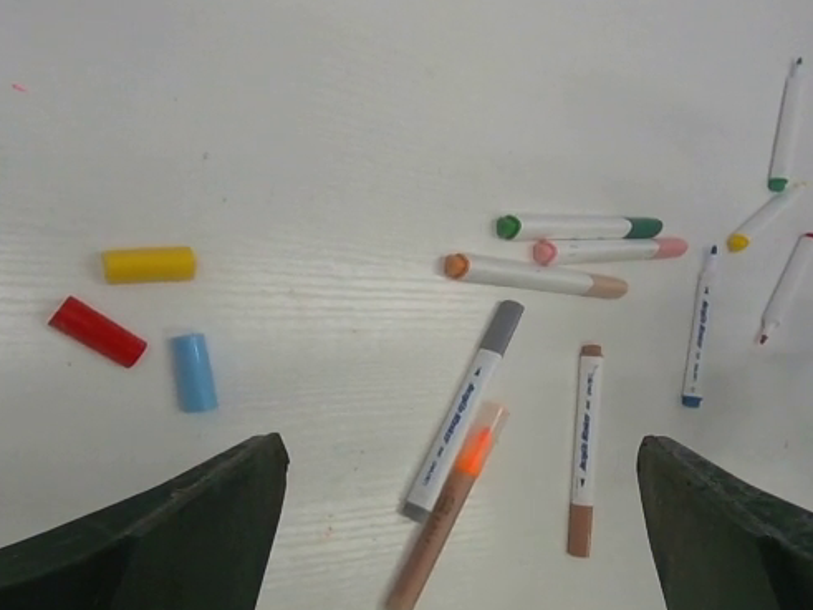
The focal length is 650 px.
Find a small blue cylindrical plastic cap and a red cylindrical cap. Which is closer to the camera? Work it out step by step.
Small blue cylindrical plastic cap: at (196, 392), depth ≈ 25.1 cm
Red cylindrical cap: at (78, 320), depth ≈ 22.6 cm
Depths: 22.6 < 25.1
Answer: red cylindrical cap
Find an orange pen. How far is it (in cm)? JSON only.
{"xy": [479, 441], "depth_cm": 33.0}
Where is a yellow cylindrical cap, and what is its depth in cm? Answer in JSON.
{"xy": [141, 266], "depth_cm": 23.6}
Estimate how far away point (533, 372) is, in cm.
35.7
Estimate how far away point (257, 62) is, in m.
0.266
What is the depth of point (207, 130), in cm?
25.6
